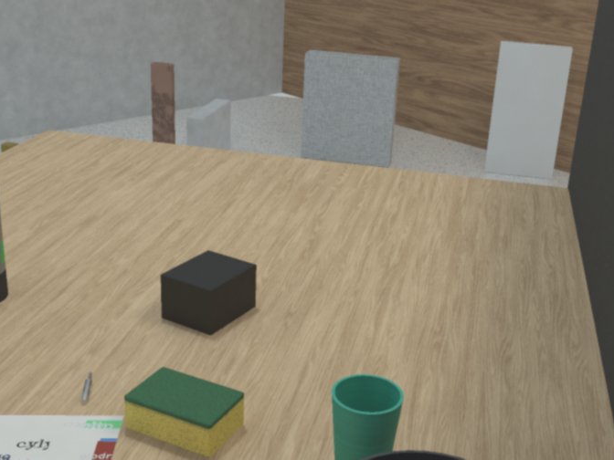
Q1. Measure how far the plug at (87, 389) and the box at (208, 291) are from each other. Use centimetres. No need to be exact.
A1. 19

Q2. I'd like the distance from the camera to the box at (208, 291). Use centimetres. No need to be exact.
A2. 105

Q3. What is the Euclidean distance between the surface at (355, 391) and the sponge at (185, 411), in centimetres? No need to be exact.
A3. 18

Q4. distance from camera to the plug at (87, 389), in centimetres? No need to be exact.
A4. 93

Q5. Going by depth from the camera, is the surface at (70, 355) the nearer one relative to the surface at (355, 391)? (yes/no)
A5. No

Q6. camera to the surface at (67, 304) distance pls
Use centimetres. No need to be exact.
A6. 113

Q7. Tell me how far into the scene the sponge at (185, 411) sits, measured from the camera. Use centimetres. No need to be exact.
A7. 85

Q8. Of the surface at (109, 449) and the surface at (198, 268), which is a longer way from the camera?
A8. surface at (198, 268)

